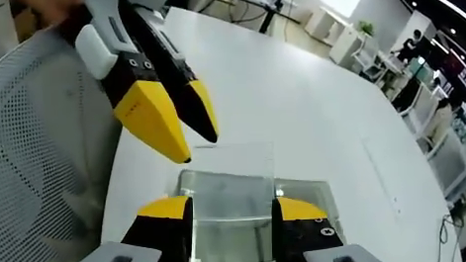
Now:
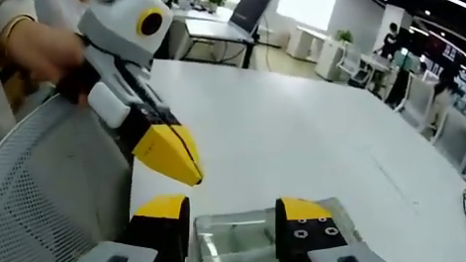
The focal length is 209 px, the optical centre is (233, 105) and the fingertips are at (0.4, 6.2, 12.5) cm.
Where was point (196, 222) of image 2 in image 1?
[181, 176]
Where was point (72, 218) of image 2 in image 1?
[59, 155]
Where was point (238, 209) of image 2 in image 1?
[226, 170]
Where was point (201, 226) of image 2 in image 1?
[185, 181]
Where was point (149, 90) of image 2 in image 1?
[163, 37]
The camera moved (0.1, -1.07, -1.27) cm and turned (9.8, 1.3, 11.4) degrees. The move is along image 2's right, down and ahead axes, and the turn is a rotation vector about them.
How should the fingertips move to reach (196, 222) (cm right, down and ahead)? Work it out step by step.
Same point in image 1: (181, 176)
Lens distortion: too large to triangulate
Depth by eye: about 20.5 cm
Right of the camera: about -4.1 cm
Down from the camera: about 13.2 cm
Offset = (right, down, depth) - fingertips = (-4.1, 13.2, 20.5) - (0.4, 6.2, 12.5) = (-4.5, 7.0, 8.0) cm
Between the fingers? no
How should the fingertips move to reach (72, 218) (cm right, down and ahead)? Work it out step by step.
Same point in image 1: (59, 155)
Lens distortion: too large to triangulate
Depth by eye: about 15.6 cm
Right of the camera: about -17.9 cm
Down from the camera: about 12.6 cm
Offset = (right, down, depth) - fingertips = (-17.9, 12.6, 15.6) - (0.4, 6.2, 12.5) = (-18.3, 6.4, 3.1) cm
Between the fingers? no
